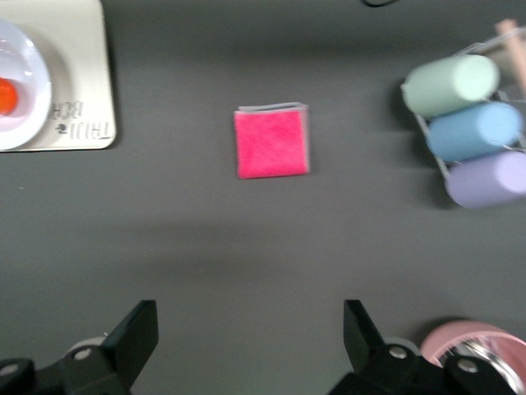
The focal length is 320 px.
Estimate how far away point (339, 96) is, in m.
0.539
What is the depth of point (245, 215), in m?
0.589
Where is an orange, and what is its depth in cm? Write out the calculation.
Position in the image: (6, 96)
Edge pixels: (9, 81), (9, 113)
Apparent size = 113 − 81 = 32 px
True size ≈ 5.8 cm
Depth = focal length × true size / apparent size = 320 × 5.8 / 32 = 58.0 cm
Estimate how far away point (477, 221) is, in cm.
55.9
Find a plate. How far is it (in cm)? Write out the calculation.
Position in the image: (20, 123)
Edge pixels: (25, 34), (25, 142)
Apparent size = 142 − 34 = 108 px
True size ≈ 18.8 cm
Depth = focal length × true size / apparent size = 320 × 18.8 / 108 = 55.7 cm
